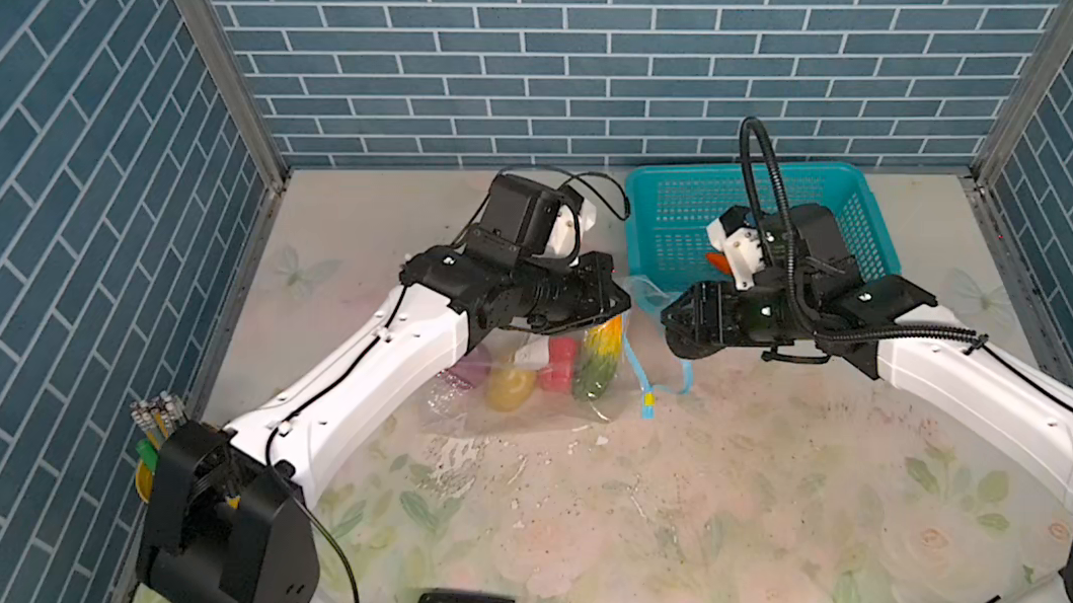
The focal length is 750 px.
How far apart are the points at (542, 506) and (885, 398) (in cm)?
46.4
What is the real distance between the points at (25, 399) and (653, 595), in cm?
67.2
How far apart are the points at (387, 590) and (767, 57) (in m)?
0.856
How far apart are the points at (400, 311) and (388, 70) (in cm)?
65.6
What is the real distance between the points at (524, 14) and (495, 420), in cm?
55.3
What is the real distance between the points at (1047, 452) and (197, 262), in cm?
103.2
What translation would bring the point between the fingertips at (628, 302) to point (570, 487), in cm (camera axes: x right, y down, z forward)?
-6.7, 22.9, 7.9
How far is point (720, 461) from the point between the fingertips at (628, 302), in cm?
26.1
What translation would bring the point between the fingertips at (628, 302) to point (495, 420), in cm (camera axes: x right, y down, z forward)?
-16.4, 16.0, 12.8
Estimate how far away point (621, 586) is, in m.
0.828
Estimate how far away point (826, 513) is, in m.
0.881
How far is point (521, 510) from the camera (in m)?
0.879
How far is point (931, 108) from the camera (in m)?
1.183
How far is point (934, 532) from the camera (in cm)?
86.6
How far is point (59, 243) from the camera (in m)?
0.770
